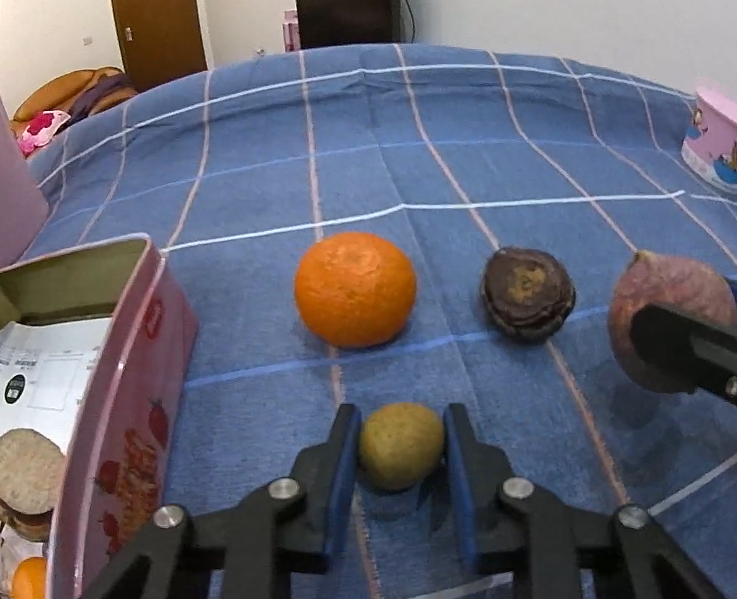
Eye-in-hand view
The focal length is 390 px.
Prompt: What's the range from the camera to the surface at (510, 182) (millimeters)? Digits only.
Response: 237

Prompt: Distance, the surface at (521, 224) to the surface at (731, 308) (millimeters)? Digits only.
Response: 135

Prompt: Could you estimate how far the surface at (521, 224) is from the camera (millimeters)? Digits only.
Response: 204

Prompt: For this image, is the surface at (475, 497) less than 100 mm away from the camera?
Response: Yes.

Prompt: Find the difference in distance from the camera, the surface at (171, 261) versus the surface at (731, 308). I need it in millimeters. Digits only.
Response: 120

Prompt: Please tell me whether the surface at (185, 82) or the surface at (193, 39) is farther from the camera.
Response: surface at (193, 39)

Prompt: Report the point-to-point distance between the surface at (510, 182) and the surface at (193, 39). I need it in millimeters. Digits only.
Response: 4406

